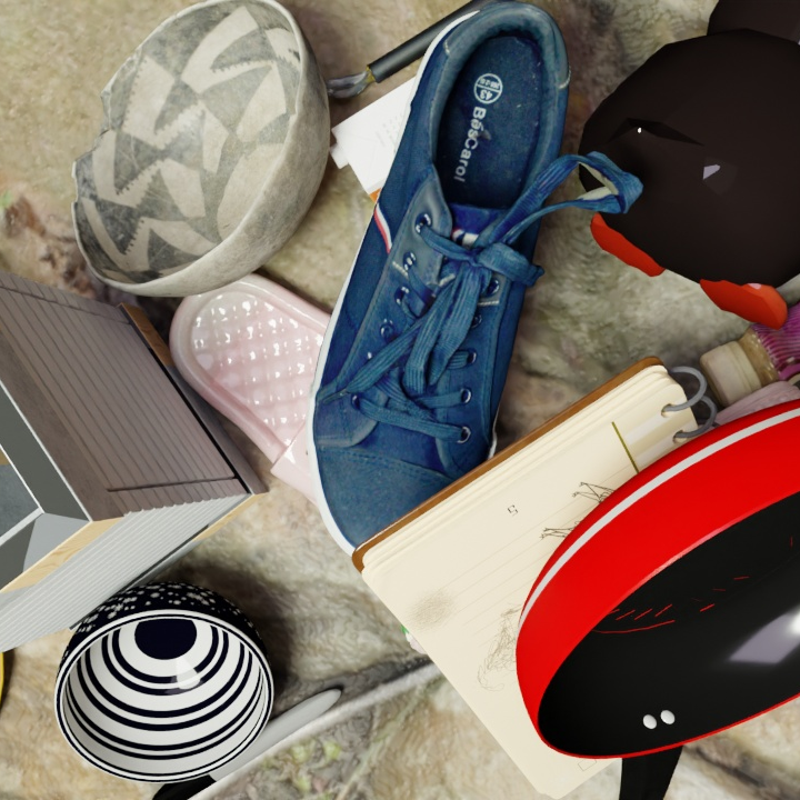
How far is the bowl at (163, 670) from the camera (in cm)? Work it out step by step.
Edges: (55, 681), (274, 683)
Physical span ≈ 12.7 cm
Span in the image = √((274 - 55)² + (683 - 681)²) = 219 px
Focal length ≈ 1020 px
Depth = focal length × physical span / span in the image = 1020 × 12.7 / 219 = 59.2 cm
